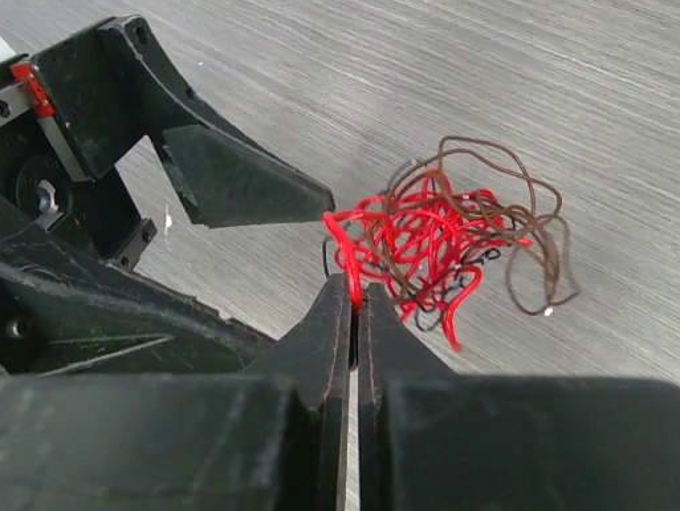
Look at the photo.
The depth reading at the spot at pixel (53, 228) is 8 in.
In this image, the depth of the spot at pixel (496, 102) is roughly 13 in.
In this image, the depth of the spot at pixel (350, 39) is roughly 14 in.
